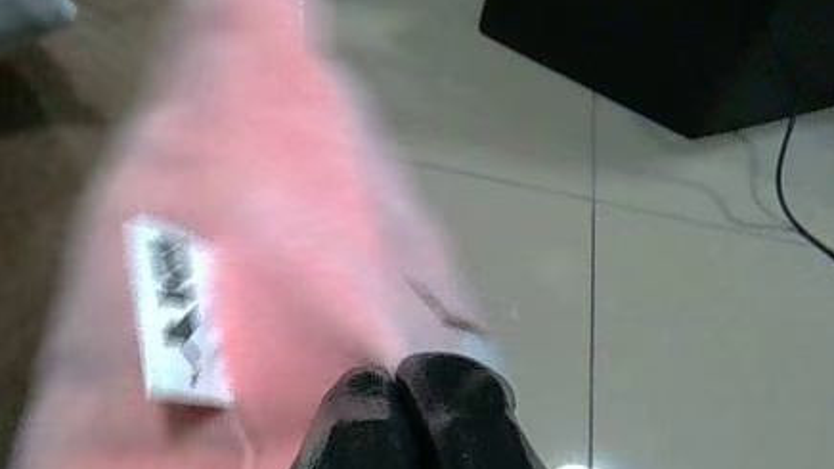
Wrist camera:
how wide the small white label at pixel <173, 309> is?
14 mm.
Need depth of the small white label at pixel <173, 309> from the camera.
132 mm.
